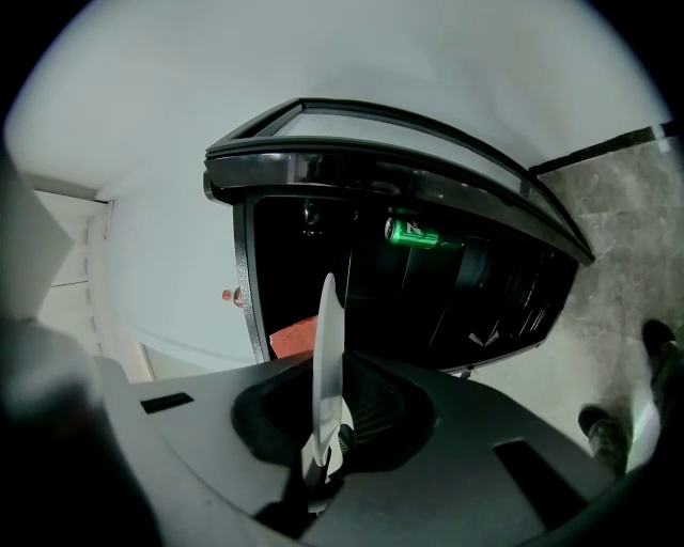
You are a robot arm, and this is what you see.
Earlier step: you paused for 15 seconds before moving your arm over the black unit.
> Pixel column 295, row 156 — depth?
That's 13.1 centimetres.
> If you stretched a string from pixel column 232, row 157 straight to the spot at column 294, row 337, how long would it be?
That's roughly 19.3 centimetres.
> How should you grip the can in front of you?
Close your gripper gently around its middle so that you don't dent it.
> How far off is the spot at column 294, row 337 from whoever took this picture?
About 14.9 centimetres.
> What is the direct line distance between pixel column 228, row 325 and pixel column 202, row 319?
Straight line: 15.0 centimetres.
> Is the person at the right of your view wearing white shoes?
No, the shoes are dark.
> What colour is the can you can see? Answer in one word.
Green
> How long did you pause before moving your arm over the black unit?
15 seconds
